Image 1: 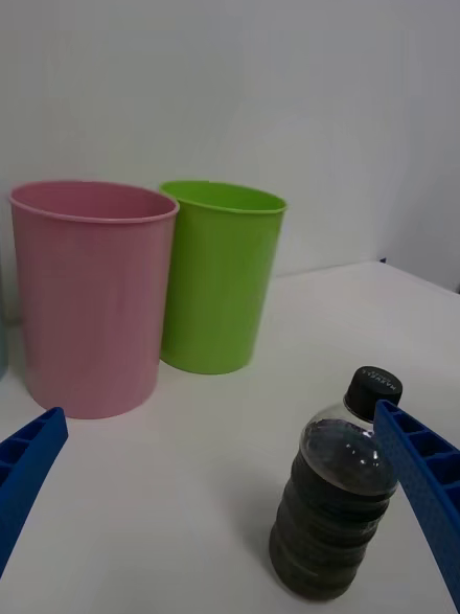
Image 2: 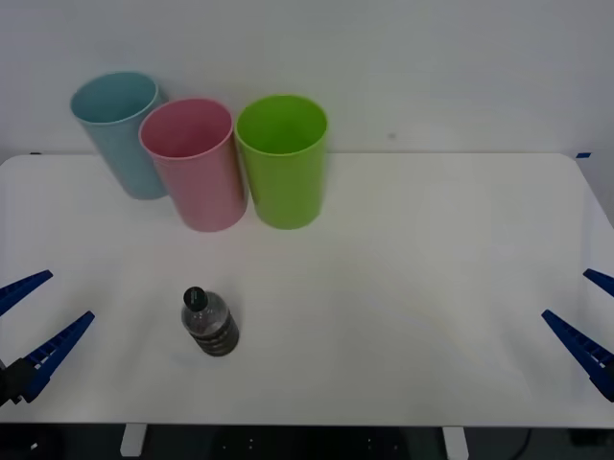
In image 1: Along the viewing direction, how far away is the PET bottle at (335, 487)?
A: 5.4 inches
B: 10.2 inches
B
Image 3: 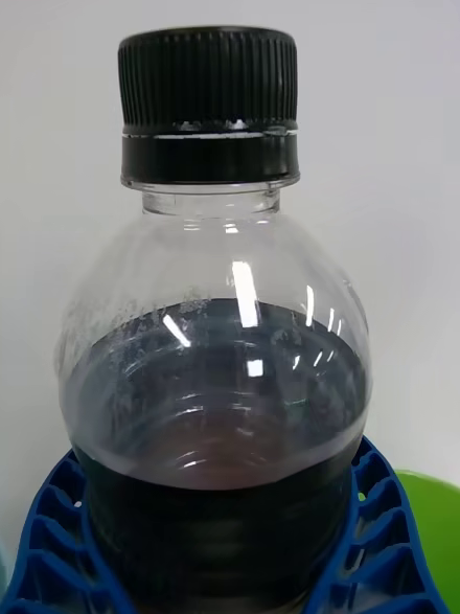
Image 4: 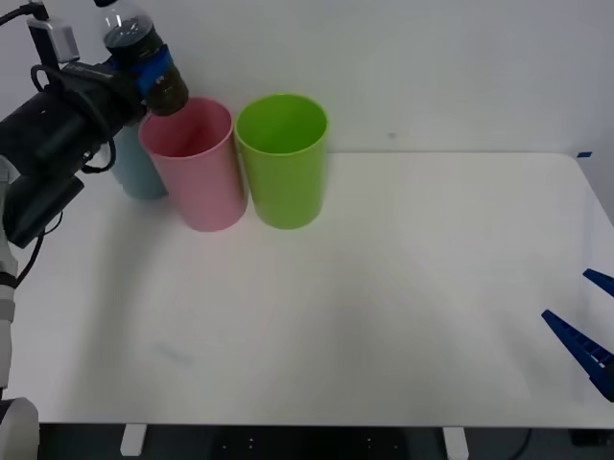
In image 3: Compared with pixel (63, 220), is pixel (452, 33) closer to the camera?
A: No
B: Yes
A
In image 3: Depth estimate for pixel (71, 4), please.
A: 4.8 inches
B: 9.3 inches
B
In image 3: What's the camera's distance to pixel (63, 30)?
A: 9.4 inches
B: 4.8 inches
A
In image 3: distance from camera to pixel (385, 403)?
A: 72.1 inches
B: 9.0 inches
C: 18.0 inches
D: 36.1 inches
C
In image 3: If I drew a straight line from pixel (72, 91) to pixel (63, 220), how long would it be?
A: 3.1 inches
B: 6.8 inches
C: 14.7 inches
A
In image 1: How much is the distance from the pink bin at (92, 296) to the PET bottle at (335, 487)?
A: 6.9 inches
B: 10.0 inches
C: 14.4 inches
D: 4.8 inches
B
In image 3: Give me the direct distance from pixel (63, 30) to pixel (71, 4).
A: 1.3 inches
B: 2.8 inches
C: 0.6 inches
C
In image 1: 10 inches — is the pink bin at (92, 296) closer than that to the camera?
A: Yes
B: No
B
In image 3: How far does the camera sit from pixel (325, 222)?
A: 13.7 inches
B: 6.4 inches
A
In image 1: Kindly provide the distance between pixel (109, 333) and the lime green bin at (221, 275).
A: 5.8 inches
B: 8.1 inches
A
